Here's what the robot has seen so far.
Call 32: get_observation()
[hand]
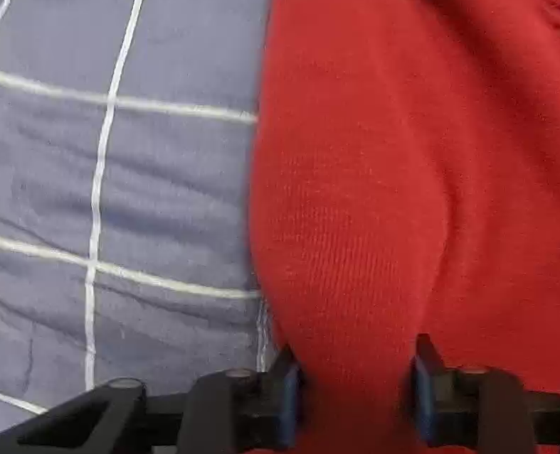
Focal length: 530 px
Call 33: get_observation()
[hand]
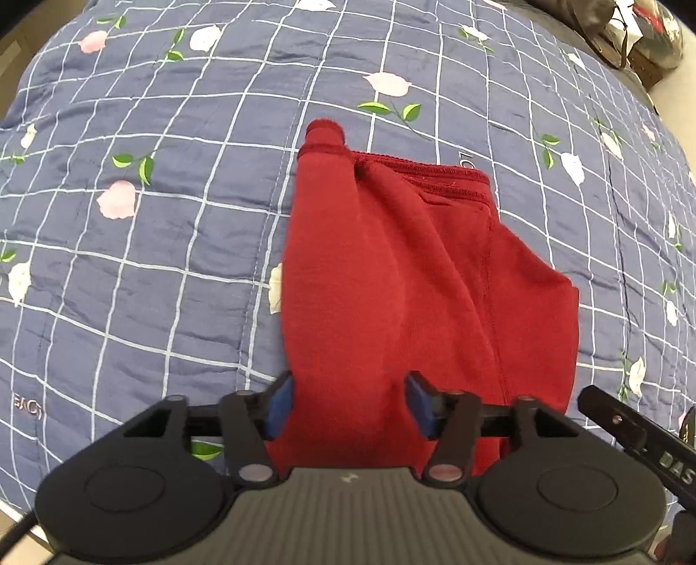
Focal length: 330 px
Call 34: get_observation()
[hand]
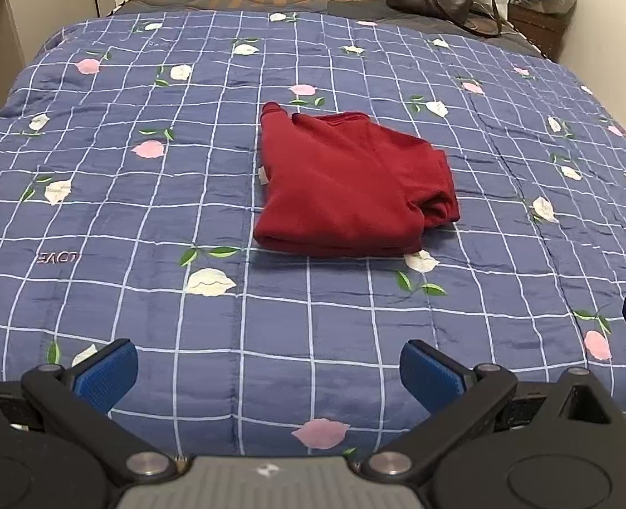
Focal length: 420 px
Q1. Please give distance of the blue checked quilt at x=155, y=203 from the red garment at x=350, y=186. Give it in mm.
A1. 260 mm

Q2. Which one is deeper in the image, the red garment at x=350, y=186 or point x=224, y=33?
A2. point x=224, y=33

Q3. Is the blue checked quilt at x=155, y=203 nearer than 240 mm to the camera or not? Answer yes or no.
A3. no

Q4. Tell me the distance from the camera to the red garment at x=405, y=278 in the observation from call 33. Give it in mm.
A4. 217 mm

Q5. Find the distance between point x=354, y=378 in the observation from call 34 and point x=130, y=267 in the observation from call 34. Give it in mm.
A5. 282 mm

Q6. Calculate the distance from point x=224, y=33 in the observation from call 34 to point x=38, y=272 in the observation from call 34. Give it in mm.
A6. 712 mm

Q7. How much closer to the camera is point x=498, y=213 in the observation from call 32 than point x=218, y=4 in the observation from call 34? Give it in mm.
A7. 960 mm

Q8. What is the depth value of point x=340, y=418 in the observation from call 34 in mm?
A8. 393 mm

